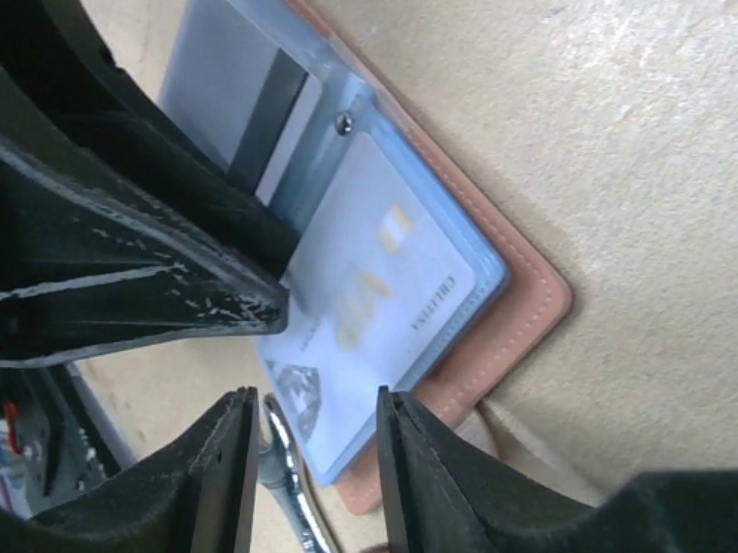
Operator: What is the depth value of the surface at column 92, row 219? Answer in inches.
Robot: 6.2 in.
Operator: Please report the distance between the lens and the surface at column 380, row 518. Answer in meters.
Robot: Around 0.196 m.
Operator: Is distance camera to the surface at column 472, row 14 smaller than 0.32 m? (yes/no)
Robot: yes
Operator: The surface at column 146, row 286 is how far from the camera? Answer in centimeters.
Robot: The depth is 17.1 cm.
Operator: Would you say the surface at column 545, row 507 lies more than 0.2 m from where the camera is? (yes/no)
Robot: no
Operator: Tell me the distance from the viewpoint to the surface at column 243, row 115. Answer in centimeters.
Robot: 19.6 cm or so.
